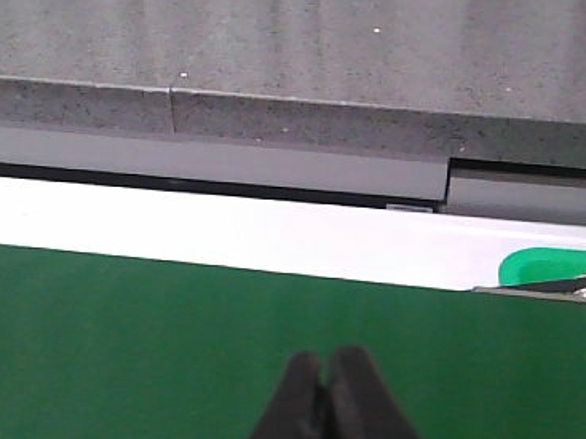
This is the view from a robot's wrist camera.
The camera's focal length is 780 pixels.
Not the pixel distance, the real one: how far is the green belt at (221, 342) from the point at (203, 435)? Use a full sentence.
Between the green belt at (221, 342) and the point at (203, 435), the distance is 2.4 inches.
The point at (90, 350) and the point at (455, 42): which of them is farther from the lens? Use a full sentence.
In terms of distance to the camera, between the point at (90, 350) and the point at (455, 42) the larger belongs to the point at (455, 42).
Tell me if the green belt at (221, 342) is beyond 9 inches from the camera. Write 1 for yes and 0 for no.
1
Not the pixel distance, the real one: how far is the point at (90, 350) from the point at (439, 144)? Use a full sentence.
From the point at (90, 350) to the point at (439, 144) it is 12.5 inches.
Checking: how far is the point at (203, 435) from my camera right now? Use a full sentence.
The camera is separated from the point at (203, 435) by 14.2 inches.
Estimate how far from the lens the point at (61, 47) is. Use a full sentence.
From where the picture was taken, the point at (61, 47) is about 26.8 inches away.
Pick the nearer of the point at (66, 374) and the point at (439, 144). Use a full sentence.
Of the point at (66, 374) and the point at (439, 144), the camera is closer to the point at (66, 374).
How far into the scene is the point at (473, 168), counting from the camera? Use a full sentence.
As far as I can tell, the point at (473, 168) is 24.7 inches from the camera.
